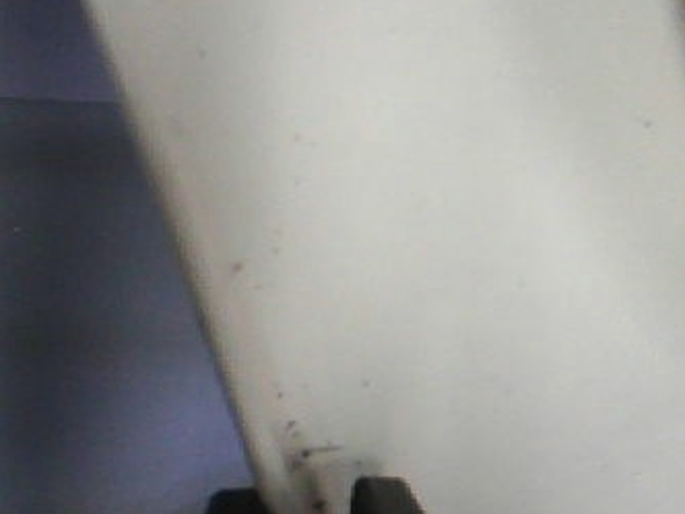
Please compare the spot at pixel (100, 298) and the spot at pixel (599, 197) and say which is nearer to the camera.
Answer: That would be the spot at pixel (599, 197).
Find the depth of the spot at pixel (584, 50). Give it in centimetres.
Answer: 13.6 centimetres, roughly.
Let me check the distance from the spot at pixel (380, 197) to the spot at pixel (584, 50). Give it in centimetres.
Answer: About 3.4 centimetres, straight-line.
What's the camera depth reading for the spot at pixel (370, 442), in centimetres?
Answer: It's about 12.9 centimetres away.
